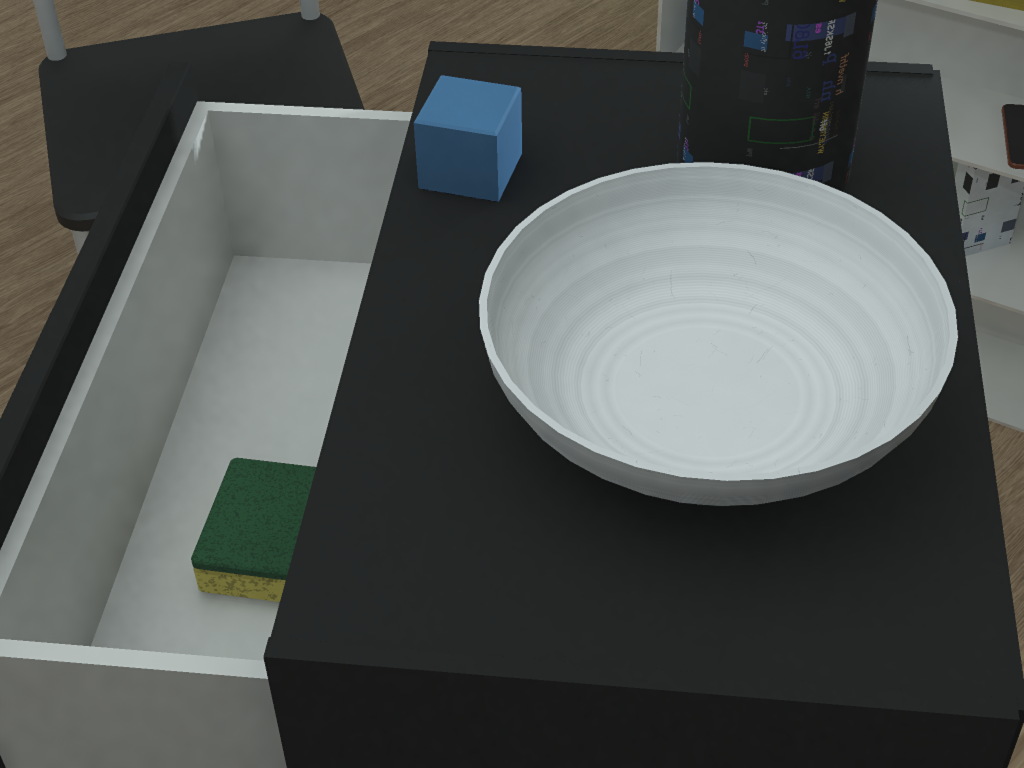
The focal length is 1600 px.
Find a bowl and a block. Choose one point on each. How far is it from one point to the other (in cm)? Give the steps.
Bowl: at (717, 331), depth ≈ 68.1 cm
Block: at (468, 138), depth ≈ 73.1 cm
Offset in the image plane ≈ 14.0 cm
Depth offset = 73.1 - 68.1 = 5.0 cm
Total distance = √(offset in the image plane² + depth offset²) = √(14.0² + 5.0²) = 14.9 cm
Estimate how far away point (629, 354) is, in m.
0.672
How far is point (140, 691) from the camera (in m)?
0.621
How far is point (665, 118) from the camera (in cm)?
79.9
